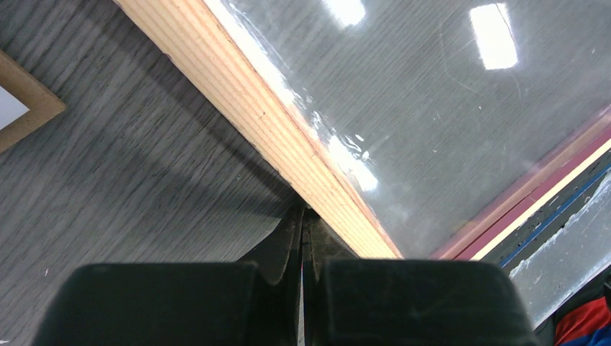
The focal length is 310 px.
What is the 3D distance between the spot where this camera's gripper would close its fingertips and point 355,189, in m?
0.032

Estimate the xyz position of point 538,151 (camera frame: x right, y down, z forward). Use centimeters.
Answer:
(17.7, -1.8, 23.3)

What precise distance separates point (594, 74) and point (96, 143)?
0.289m

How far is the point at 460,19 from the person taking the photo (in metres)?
0.133

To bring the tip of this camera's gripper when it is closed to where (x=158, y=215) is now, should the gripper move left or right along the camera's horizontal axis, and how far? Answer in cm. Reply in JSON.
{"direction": "left", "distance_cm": 5.3}

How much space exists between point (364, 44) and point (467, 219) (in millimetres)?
177

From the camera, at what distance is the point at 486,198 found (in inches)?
9.21

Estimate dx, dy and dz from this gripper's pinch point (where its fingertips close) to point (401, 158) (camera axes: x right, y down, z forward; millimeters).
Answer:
(53, -27, 15)

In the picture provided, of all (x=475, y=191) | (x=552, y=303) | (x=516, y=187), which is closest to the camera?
(x=475, y=191)

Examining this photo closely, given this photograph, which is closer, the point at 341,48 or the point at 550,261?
the point at 341,48

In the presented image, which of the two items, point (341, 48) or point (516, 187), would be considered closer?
point (341, 48)

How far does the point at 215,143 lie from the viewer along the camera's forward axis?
0.369ft

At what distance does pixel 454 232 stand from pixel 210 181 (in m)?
0.197

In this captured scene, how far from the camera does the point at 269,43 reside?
0.102 m

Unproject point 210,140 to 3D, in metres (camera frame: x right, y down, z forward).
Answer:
(-0.034, -0.012, 0.111)

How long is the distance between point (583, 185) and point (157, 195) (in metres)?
0.399

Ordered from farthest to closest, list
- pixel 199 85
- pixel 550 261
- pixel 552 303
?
pixel 552 303 > pixel 550 261 > pixel 199 85

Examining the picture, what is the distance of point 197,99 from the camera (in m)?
0.101

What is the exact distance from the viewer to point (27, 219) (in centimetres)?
9.7

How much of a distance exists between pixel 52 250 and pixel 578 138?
337 millimetres

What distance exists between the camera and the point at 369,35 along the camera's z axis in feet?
0.385

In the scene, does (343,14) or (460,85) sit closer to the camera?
(343,14)

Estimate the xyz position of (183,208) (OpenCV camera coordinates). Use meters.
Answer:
(-0.047, 0.013, 0.121)

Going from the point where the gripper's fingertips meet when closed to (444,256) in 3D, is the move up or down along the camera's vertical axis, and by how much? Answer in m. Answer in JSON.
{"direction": "down", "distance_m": 0.046}

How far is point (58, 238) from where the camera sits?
0.105 m

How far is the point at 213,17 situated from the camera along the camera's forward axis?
0.268 ft

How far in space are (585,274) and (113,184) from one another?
2.550 feet
